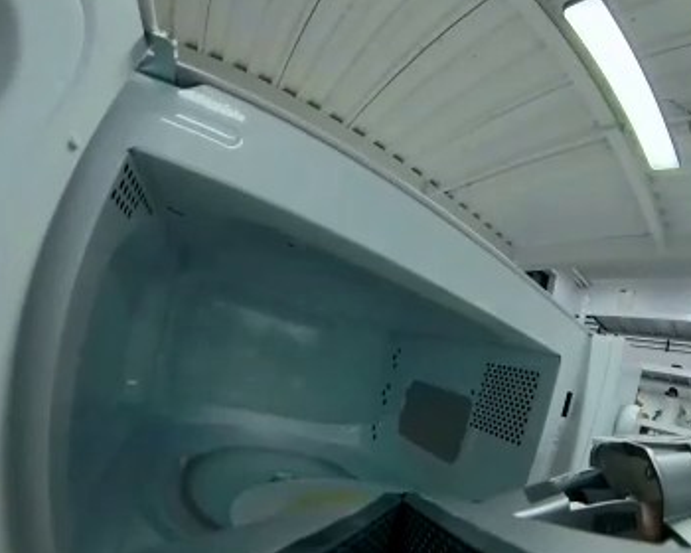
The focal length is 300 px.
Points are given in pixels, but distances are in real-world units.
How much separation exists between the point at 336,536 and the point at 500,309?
141 millimetres

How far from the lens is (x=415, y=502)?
0.251 feet

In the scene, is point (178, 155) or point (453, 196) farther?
point (453, 196)

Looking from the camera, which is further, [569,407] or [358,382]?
[358,382]

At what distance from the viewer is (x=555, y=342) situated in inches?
7.00

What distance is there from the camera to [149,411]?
263 millimetres

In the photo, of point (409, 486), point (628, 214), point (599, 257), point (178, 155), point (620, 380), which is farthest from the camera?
point (599, 257)

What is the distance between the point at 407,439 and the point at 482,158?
3100mm

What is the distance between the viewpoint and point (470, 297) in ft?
0.47

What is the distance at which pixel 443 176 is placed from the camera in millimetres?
3354

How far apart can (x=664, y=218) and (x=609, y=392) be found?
134.80 inches

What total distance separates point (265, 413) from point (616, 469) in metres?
0.36

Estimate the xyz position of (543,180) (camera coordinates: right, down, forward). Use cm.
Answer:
(188.6, -104.9, 259.3)

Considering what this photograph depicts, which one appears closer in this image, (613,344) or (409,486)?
(613,344)

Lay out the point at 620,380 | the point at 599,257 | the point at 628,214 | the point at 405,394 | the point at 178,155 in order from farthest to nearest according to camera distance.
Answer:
the point at 599,257, the point at 628,214, the point at 405,394, the point at 620,380, the point at 178,155

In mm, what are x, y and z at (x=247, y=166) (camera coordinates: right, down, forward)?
(-35, -40, 109)

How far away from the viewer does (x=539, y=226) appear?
128.99 inches

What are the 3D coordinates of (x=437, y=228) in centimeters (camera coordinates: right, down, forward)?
(4.2, -2.4, 13.7)

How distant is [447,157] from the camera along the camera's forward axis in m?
2.99

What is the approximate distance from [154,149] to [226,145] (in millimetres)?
24

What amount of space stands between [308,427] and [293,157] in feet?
1.13

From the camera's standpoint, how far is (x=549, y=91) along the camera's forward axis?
69.73 inches

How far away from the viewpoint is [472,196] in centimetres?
340.3
